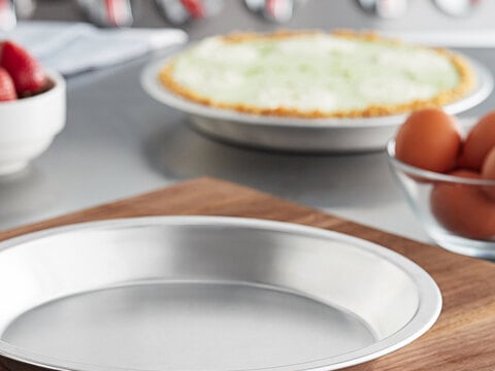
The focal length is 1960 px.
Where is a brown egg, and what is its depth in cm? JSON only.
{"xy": [429, 140], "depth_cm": 119.9}
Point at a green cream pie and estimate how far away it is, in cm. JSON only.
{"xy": [315, 74], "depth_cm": 146.8}
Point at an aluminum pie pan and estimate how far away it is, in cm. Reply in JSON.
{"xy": [186, 310], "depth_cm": 106.9}
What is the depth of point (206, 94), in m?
1.396
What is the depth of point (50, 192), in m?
1.327
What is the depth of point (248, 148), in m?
1.420
